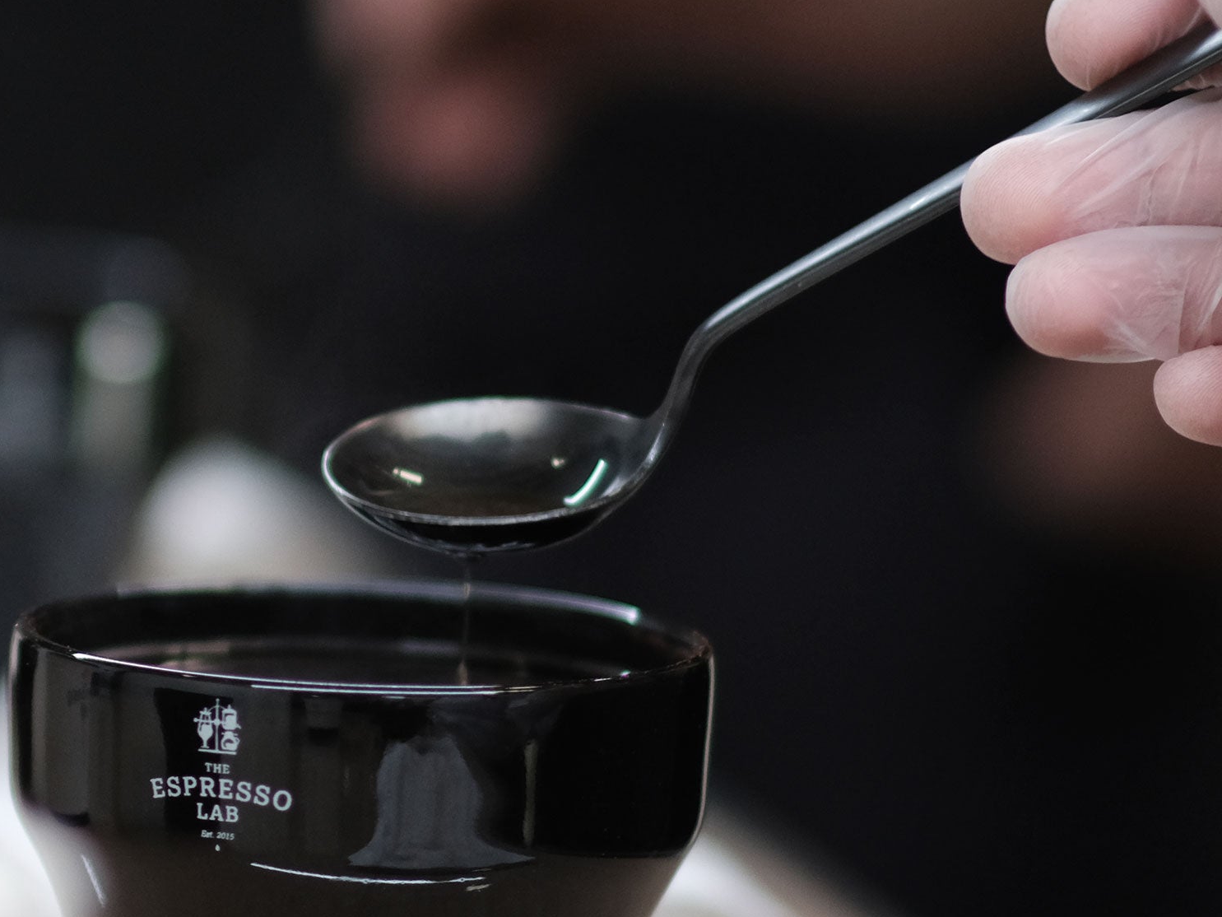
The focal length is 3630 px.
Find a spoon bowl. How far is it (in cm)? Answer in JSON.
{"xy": [486, 470], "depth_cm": 51.5}
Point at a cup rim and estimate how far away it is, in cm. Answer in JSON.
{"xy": [381, 590], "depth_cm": 52.4}
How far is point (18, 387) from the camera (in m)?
0.737
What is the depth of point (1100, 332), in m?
0.491
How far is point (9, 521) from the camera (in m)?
0.749
